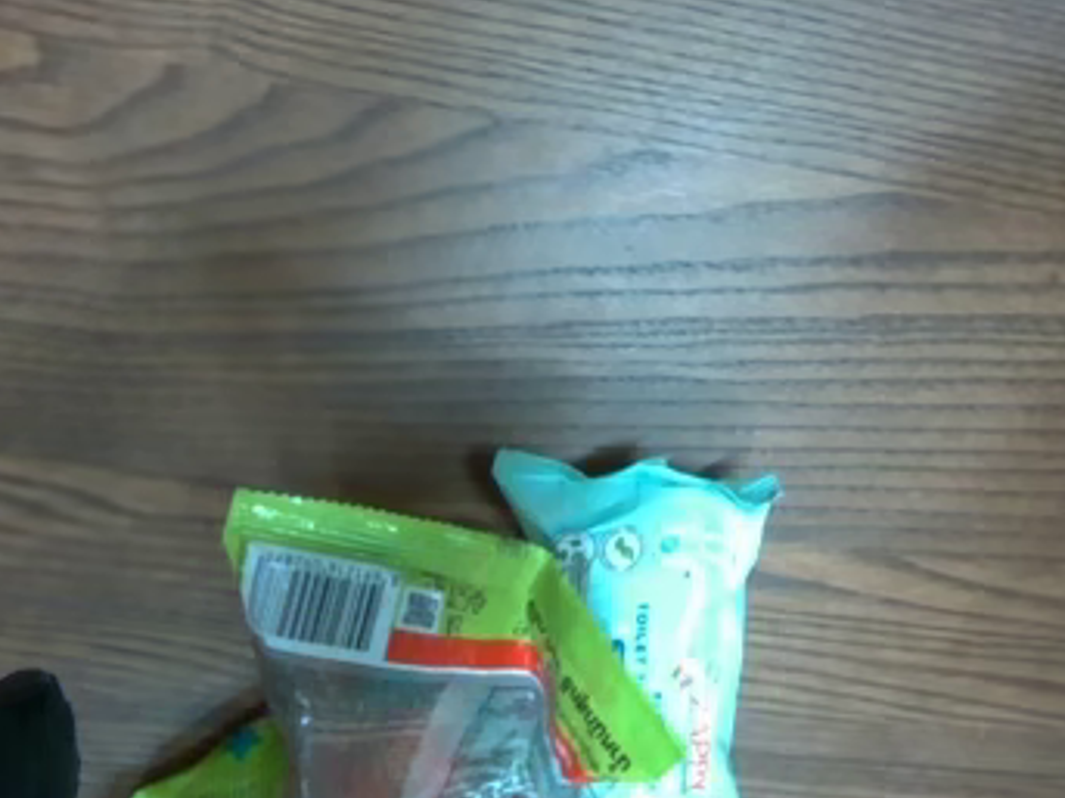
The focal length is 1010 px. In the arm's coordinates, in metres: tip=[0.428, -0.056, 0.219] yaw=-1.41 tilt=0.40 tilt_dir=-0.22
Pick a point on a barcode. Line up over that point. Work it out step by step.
Barcode: at (321, 600)
Spot straight below the gripper: (475, 419)
Gap right in the picture ≈ -0.040 m
Gap up in the picture ≈ -0.035 m
Picture right, in the arm's axes = (cos(yaw), sin(yaw)) = (cos(-1.41), sin(-1.41)) = (0.160, -0.987)
Picture up, in the arm's axes = (-sin(yaw), cos(yaw)) = (0.987, 0.160)
Move = gap right · picture right + gap up · picture up = -0.040 · (0.160, -0.987) + (-0.035) · (0.987, 0.160) = (-0.041, 0.034) m
Target = tip + move = (0.428, -0.056) + (-0.041, 0.034) = (0.387, -0.022) m
Distance to move = √((-0.041)² + 0.034²) = 0.053 m
Lined up before moving (within 0.02 m)? 0.053 ≥ 0.02, so no
